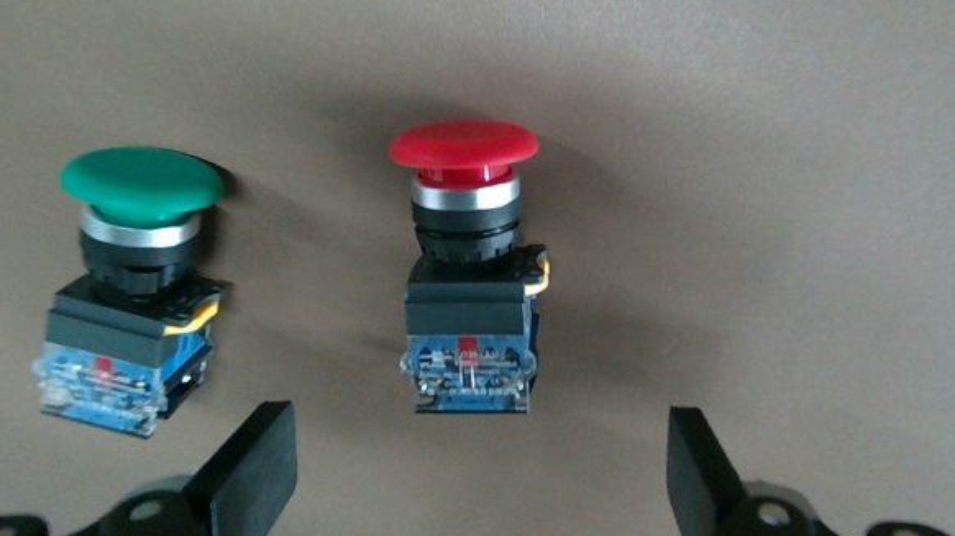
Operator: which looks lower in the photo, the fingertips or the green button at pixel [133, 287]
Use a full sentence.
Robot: In the photo, the fingertips appear lower than the green button at pixel [133, 287].
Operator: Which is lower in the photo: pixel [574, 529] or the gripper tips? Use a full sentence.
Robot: Pixel [574, 529] is lower in the photo.
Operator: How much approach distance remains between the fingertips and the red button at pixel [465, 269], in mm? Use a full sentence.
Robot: The red button at pixel [465, 269] lies ahead of the gripper tips, along the gripper axis, by 13 mm.
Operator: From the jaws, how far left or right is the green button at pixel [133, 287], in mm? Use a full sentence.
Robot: The lateral move that lines the hand up with the green button at pixel [133, 287] is 96 mm left.
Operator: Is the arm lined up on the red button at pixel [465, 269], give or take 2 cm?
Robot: No.
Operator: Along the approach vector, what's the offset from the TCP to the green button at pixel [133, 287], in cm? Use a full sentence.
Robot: Ignoring sideways offset, the green button at pixel [133, 287] is ahead of the fingertips along the tool axis by 1.1 cm.
